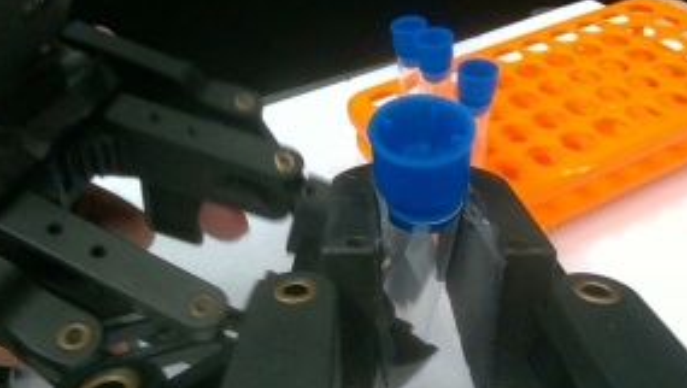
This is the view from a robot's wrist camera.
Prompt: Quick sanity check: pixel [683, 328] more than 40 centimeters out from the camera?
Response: No

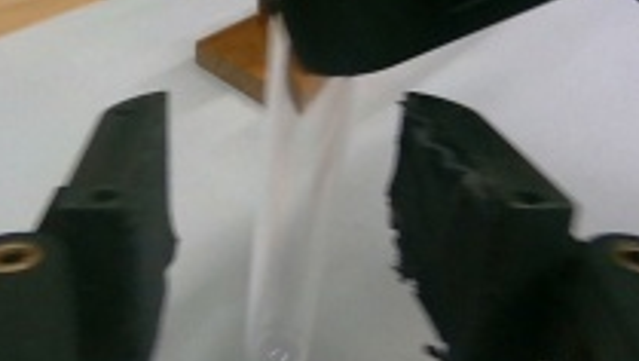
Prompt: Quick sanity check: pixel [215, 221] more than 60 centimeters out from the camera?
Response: No

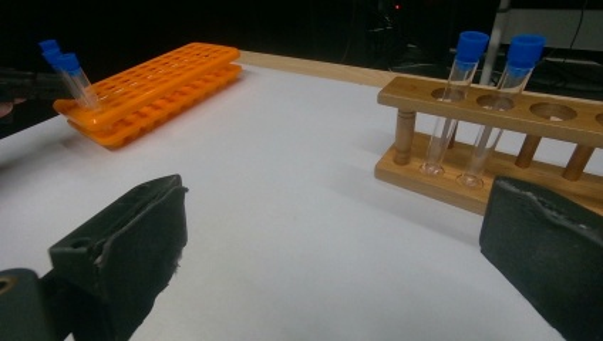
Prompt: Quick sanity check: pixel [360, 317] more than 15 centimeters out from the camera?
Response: Yes

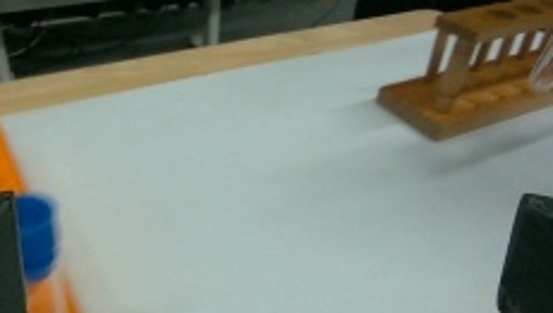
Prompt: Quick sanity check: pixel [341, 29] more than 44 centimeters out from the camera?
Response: Yes

